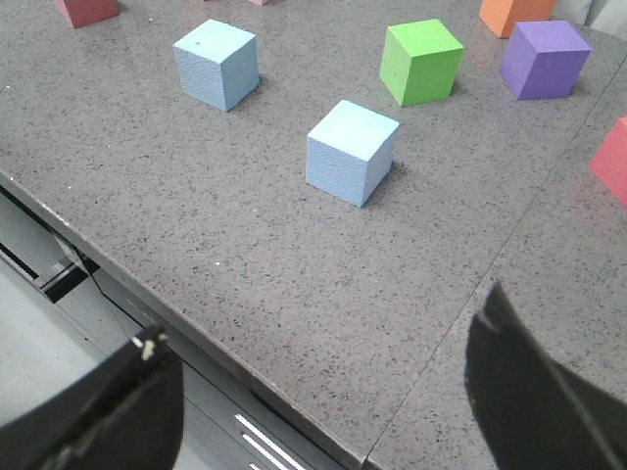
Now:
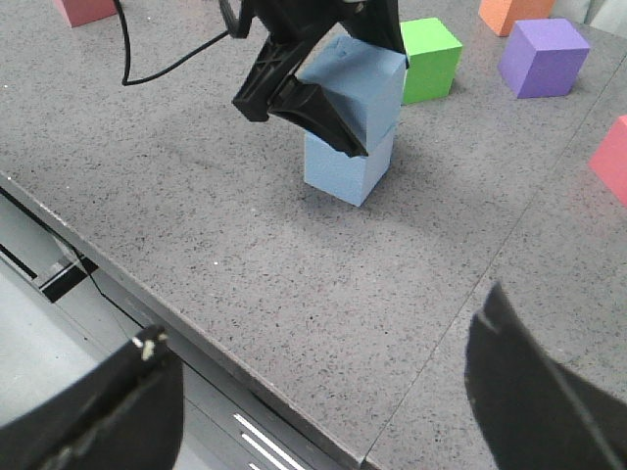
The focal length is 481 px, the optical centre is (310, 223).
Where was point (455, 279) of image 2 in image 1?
[456, 280]
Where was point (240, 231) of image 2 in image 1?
[242, 232]
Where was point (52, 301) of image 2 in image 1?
[53, 301]
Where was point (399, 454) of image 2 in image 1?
[400, 454]
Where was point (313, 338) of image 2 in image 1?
[315, 338]
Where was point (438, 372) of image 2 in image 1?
[439, 373]
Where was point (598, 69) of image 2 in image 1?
[598, 70]
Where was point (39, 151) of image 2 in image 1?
[41, 151]
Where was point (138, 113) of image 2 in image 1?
[140, 114]
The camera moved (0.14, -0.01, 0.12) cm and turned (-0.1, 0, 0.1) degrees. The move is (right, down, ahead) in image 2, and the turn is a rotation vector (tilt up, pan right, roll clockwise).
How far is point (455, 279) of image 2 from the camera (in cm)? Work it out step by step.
Match in image 1: (456, 280)
Lens distortion: small
With the camera's turn undone = (456, 280) rotated by (0.1, 0, -0.1) degrees = (456, 279)
Shift in x = 456 - 455 = 1 px, too small to triangulate
Estimated depth ≈ 39.1 cm
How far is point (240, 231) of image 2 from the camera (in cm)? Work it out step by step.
Match in image 1: (242, 232)
Lens distortion: small
With the camera's turn undone = (242, 232) rotated by (0.1, 0, -0.1) degrees = (242, 231)
Shift in x = 242 - 240 = 2 px, too small to triangulate
Estimated depth ≈ 41.4 cm
